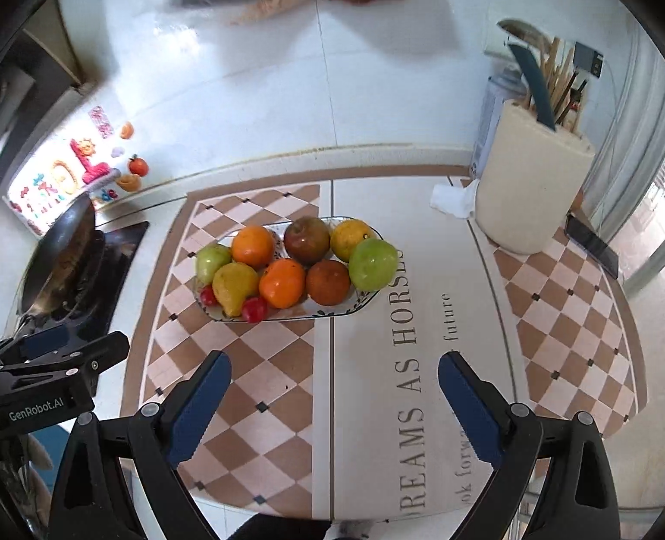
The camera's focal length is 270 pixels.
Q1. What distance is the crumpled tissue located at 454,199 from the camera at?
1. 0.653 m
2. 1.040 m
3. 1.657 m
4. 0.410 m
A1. 4

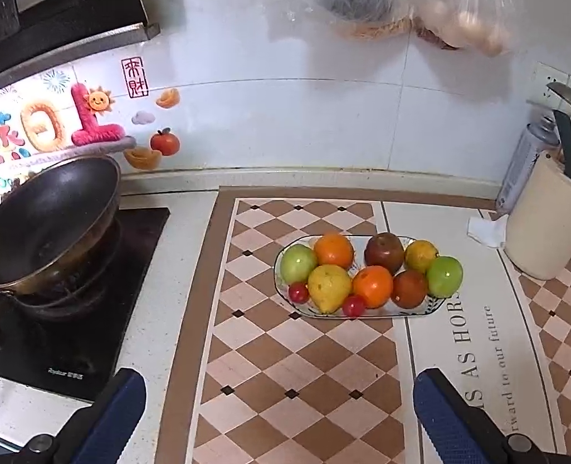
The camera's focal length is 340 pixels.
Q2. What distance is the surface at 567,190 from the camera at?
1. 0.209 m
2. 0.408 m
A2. 2

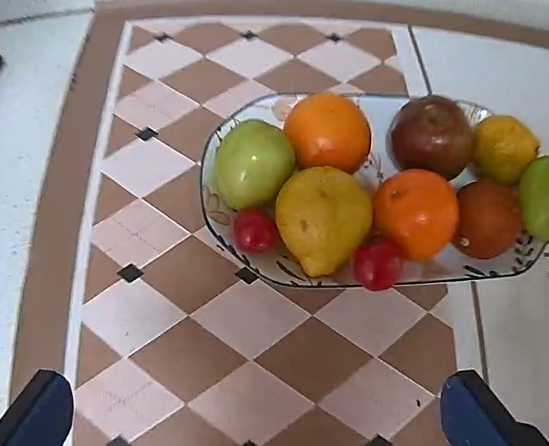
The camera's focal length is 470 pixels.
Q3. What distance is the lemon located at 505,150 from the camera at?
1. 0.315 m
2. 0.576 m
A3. 1

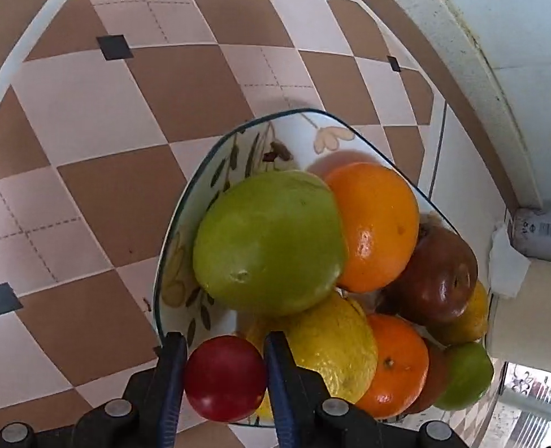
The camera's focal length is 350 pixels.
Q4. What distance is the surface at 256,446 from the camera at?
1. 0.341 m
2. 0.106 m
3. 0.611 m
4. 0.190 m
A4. 4

